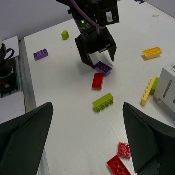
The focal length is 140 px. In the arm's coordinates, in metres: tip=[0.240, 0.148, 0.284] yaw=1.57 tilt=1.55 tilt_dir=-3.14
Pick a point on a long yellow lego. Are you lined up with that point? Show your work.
Long yellow lego: pixel (147, 91)
Where the gripper would land if lowered vertically: (106, 160)
Gap right in the picture ≈ 0.134 m
Gap up in the picture ≈ 0.179 m
Picture right, in the arm's axes = (cos(yaw), sin(yaw)) = (cos(1.57), sin(1.57)) = (0.001, 1.000)
Picture up, in the arm's axes = (-sin(yaw), cos(yaw)) = (-1.000, 0.001)
Move = gap right × picture right + gap up × picture up = 0.134 × (0.001, 1.000) + 0.179 × (-1.000, 0.001) = (-0.179, 0.134) m
New position = tip + move = (0.240, 0.148) + (-0.179, 0.134) = (0.061, 0.282) m
Distance to move = √((-0.179)² + 0.134²) = 0.224 m
Lined up (within 0.02 m)? 0.224 ≥ 0.02, so no
